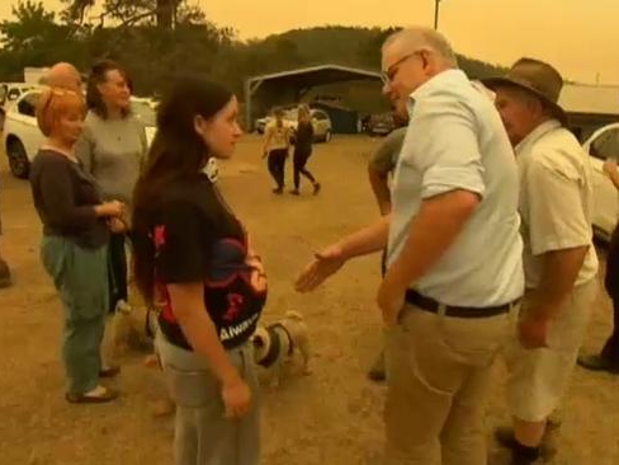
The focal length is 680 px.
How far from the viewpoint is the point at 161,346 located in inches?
89.6

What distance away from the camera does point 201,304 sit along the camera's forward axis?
6.74 feet

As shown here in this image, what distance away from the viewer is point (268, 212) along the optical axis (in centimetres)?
1012

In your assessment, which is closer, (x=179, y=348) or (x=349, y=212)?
(x=179, y=348)

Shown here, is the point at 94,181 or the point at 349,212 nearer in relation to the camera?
the point at 94,181

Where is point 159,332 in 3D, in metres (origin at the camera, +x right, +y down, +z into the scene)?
(-0.51, 0.34, 2.33)

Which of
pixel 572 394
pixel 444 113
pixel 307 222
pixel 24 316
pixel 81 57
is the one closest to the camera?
pixel 444 113

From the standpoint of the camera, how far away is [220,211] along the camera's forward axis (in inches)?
81.2

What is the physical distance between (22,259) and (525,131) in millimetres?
5939

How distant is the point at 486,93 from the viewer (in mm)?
2168

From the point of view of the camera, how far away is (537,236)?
2577 mm

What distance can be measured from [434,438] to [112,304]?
8.89 feet

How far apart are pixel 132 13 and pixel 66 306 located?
4803 centimetres

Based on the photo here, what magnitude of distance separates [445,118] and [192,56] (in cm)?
4515

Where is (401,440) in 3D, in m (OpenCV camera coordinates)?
(0.31, 0.69, 2.26)

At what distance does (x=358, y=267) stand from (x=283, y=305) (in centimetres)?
144

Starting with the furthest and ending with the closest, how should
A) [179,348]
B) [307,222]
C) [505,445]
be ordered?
[307,222], [505,445], [179,348]

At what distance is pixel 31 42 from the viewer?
5107 cm

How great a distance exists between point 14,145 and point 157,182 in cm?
1195

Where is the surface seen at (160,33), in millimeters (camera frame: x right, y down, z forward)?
(-9814, -13103, 45513)

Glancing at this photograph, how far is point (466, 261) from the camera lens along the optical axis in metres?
1.98

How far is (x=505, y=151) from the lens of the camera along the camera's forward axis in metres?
1.98

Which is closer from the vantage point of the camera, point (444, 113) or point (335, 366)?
point (444, 113)
